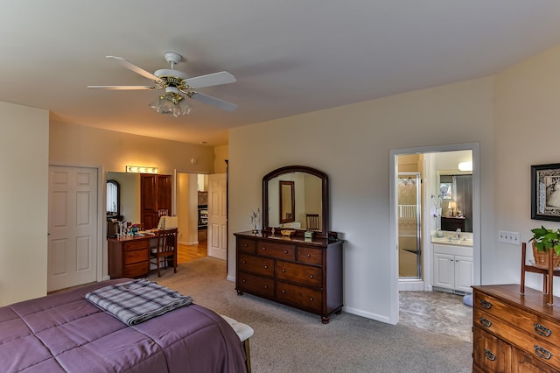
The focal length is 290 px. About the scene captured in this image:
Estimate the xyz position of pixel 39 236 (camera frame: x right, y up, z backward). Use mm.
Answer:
(-3204, -671, -3824)

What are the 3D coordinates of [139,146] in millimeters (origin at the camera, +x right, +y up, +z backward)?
(-2725, 772, -5562)

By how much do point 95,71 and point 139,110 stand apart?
4.24ft

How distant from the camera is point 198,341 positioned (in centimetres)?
171

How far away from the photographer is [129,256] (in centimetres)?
488

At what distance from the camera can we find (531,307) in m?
1.90

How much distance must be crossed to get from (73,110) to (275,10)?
3.49m

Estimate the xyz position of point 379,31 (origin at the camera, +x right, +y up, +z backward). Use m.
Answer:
(0.69, 1.08, -2.01)

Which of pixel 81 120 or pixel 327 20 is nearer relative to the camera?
pixel 327 20

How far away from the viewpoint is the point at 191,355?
5.36ft

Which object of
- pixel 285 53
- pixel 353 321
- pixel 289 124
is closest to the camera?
pixel 285 53

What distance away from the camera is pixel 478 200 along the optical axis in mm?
2832

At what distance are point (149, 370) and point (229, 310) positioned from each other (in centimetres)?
240

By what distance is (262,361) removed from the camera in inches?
103

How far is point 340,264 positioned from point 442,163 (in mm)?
2665

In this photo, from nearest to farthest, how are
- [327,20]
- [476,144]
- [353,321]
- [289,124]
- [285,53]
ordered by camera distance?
[327,20] → [285,53] → [476,144] → [353,321] → [289,124]

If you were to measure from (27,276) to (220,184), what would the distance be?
366cm

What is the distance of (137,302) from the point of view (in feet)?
6.57

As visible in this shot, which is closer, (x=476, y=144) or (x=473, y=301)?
(x=473, y=301)

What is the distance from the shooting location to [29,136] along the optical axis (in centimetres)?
375

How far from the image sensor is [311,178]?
403 centimetres

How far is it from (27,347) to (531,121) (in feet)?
12.5

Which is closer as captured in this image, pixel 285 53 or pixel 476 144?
pixel 285 53
